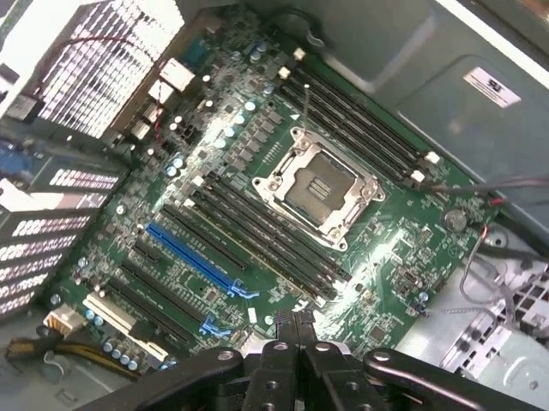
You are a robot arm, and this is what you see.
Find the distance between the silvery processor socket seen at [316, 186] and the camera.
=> About 11.8 inches.
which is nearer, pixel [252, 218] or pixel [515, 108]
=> Pixel [515, 108].
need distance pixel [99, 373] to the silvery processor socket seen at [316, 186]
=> About 9.6 inches.
